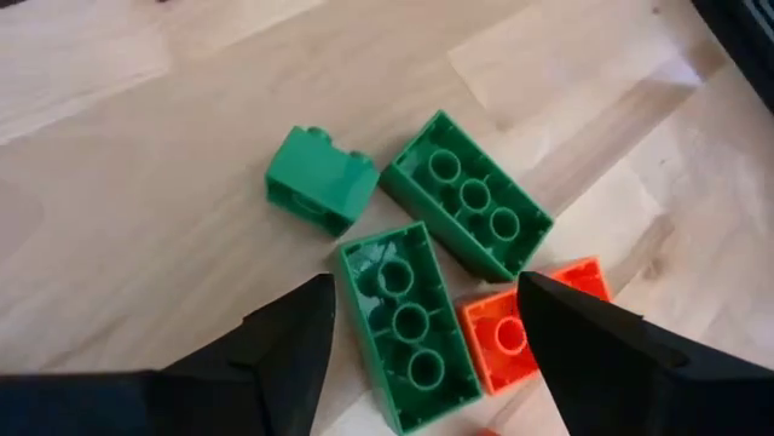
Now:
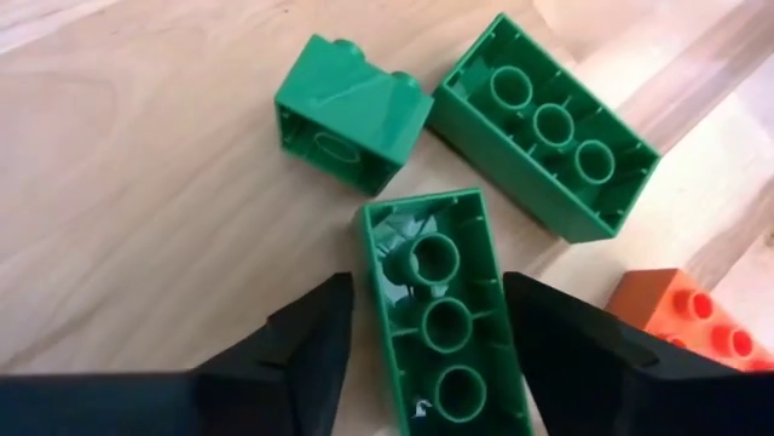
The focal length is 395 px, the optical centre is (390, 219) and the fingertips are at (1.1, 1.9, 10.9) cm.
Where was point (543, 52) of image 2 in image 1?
[470, 141]
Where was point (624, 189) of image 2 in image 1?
[526, 245]
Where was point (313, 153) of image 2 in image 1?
[291, 205]
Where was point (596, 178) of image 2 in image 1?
[505, 237]
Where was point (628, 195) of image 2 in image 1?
[527, 250]
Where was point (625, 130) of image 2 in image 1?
[529, 201]
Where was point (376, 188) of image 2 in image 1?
[338, 233]
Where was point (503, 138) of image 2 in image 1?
[435, 205]
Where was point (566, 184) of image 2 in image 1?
[481, 241]
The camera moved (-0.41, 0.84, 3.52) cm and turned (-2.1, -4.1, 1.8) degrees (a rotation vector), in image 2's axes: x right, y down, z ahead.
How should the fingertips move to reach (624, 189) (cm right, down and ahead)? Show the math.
Same point in image 1: (526, 245)
Lens distortion: small
Corrected for the turn = (526, 245) rotated by (2.1, 4.1, -1.8) degrees = (559, 226)
Shift in x = 559 - 624 = -65 px
Pixels from centre = 559 - 390 = 169 px
Depth = (focal length · move right - pixels from centre · move ahead) / shift = (395 · (-0.41) - 169 · 3.52) / (-65) = (-161.95 - 594.88) / (-65) = -756.83 / (-65) = 11.6 cm
Right of the camera = (x - centre x) · depth / focal length = (624 - 390) · 11.6 / 395 = 6.9 cm
Down from the camera = (y - centre y) · depth / focal length = (189 - 219) · 11.6 / 395 = -0.9 cm
From the fingertips = (right, down, depth) - fingertips = (6.9, -0.9, 11.6) - (1.1, 1.9, 10.9) = (5.8, -2.8, 0.7) cm
Is that point where the fingertips would close? no
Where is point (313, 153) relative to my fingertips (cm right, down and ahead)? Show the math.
Same point in image 1: (291, 205)
Lens distortion: small
Corrected for the turn = (291, 205) rotated by (2.1, 4.1, -1.8) degrees = (320, 193)
Shift in y = 193 - 153 = 40 px
Pixels from centre = 193 - 219 = -26 px
Depth = (focal length · move down - pixels from centre · move ahead) / shift = (395 · 0.84 - (-26) · 3.52) / 40 = (331.8 - (-91.52)) / 40 = 423.32 / 40 = 10.6 cm
Right of the camera = (x - centre x) · depth / focal length = (313 - 390) · 10.6 / 395 = -2.1 cm
Down from the camera = (y - centre y) · depth / focal length = (153 - 219) · 10.6 / 395 = -1.8 cm
From the fingertips = (right, down, depth) - fingertips = (-2.1, -1.8, 10.6) - (1.1, 1.9, 10.9) = (-3.2, -3.7, -0.3) cm
Is that point where the fingertips would close? no
